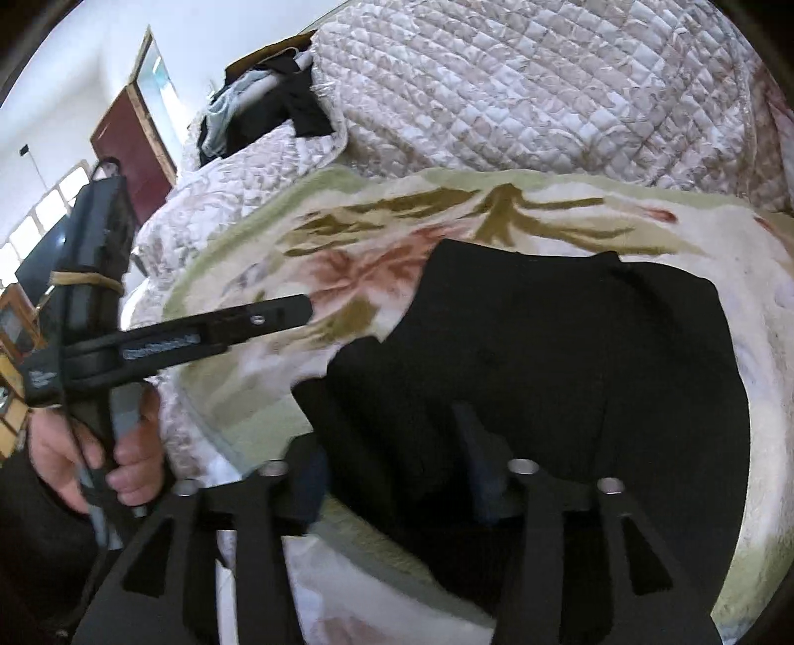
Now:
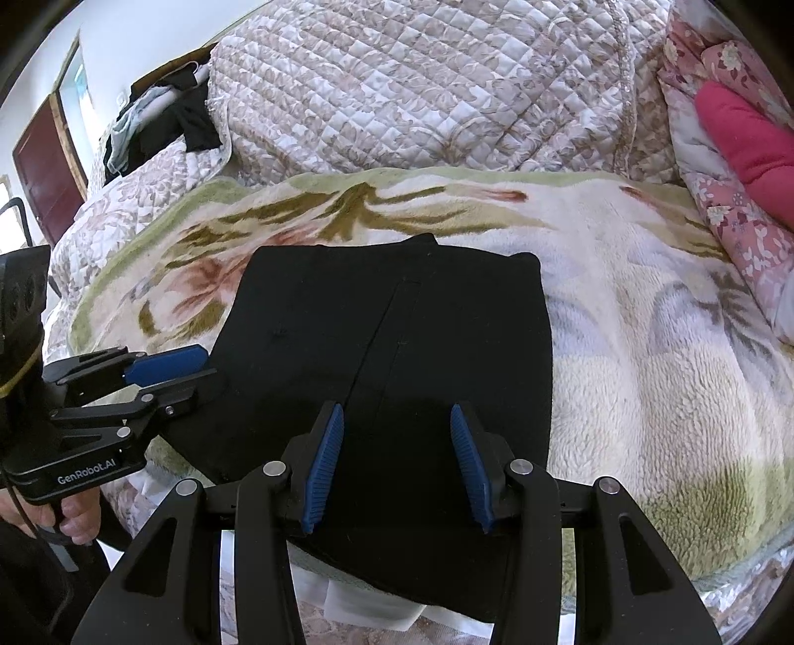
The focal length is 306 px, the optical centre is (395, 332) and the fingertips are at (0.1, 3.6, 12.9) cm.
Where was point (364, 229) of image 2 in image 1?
[525, 236]
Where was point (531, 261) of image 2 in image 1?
[712, 290]
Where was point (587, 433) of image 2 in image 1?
[761, 478]
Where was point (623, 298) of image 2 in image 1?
[774, 341]
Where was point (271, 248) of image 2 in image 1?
[463, 245]
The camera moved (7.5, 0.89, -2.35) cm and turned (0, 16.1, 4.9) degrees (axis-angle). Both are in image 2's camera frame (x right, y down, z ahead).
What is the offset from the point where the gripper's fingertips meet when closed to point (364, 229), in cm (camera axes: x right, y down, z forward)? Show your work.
In image 1: (525, 236)
Lens distortion: too large to triangulate
Estimated depth ≈ 32.7 cm
Right of the camera ≈ -3.3 cm
Down from the camera ≈ -11.5 cm
From the fingertips = (right, down, depth) − fingertips = (-3.3, -11.5, 32.7) − (0.1, 3.6, 12.9) = (-3.4, -15.1, 19.8) cm
Between the fingers? no
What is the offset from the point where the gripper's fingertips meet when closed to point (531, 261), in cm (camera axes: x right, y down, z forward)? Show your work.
In image 1: (712, 290)
Lens distortion: too large to triangulate
Estimated depth ≈ 17.7 cm
Right of the camera ≈ 8.7 cm
Down from the camera ≈ -4.6 cm
From the fingertips = (right, down, depth) − fingertips = (8.7, -4.6, 17.7) − (0.1, 3.6, 12.9) = (8.6, -8.2, 4.8) cm
Between the fingers? no
